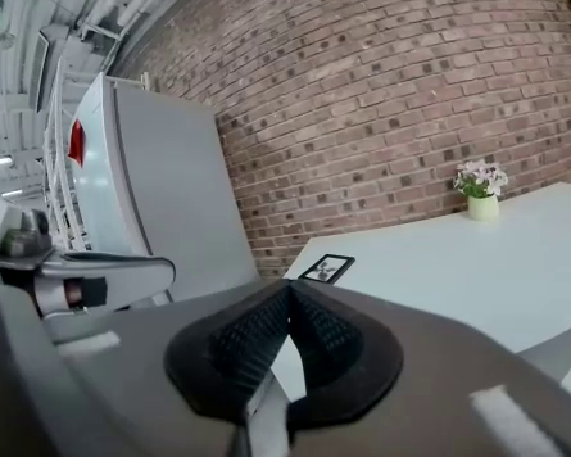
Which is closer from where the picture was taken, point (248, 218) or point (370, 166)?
point (370, 166)

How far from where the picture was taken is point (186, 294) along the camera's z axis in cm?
63.7

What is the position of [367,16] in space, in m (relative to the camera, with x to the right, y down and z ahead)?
(0.331, -0.818, 0.437)

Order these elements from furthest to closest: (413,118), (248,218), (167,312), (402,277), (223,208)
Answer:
(248,218), (223,208), (413,118), (402,277), (167,312)

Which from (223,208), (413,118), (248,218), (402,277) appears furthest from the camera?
(248,218)

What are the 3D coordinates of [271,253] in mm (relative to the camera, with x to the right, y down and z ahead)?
(-75, 135, 1051)

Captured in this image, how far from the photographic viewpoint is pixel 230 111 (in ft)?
2.737

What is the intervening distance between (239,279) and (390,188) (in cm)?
76.5

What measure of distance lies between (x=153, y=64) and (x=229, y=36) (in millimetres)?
737

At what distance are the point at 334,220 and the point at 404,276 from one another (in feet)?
1.436

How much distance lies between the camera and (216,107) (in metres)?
0.854

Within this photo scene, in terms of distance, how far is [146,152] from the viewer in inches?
20.43

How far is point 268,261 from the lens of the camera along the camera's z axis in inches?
42.44

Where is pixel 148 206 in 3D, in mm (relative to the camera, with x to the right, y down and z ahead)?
(-425, -52, 532)

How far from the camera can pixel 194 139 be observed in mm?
703

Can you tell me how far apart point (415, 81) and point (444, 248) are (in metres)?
0.599

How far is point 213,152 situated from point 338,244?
67.2 cm

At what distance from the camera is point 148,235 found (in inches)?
20.87

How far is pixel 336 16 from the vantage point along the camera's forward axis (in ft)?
1.567

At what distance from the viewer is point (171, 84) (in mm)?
911

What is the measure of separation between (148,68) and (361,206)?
1727mm

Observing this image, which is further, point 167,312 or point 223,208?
point 223,208

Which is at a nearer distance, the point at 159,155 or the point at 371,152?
the point at 159,155
